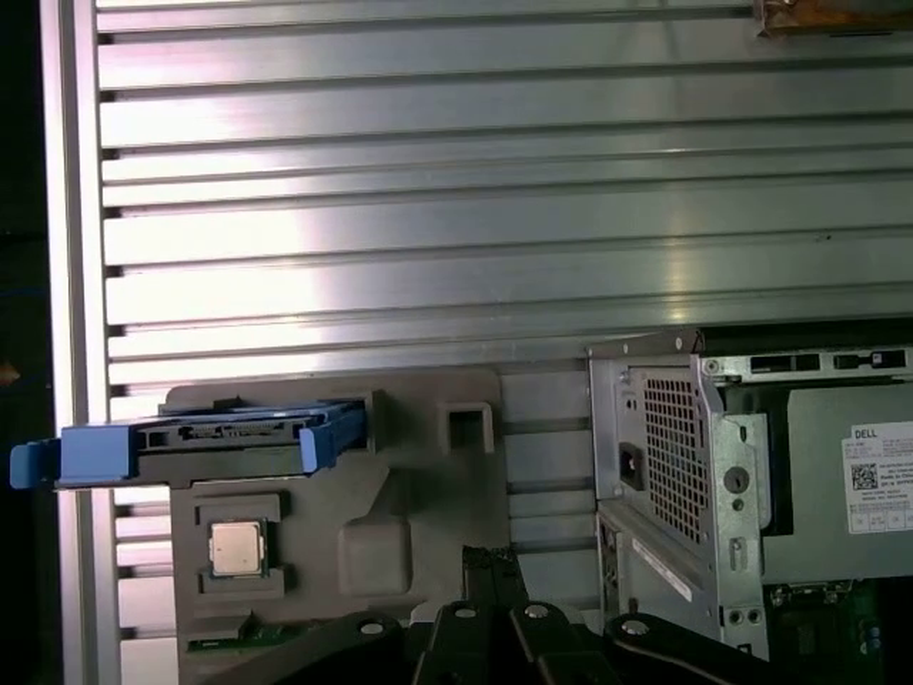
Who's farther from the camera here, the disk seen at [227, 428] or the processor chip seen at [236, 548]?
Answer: the processor chip
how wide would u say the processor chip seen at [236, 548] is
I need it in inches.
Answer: 1.3 inches
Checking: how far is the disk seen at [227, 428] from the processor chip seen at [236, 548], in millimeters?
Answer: 166 millimeters
